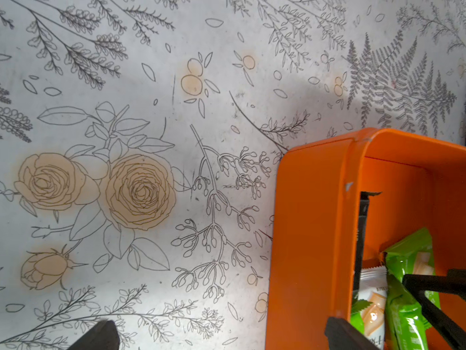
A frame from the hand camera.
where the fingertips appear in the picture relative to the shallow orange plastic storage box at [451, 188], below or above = below
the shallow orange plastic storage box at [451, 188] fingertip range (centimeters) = 25.7
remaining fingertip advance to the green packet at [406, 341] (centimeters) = 5.0
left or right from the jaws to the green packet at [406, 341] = right
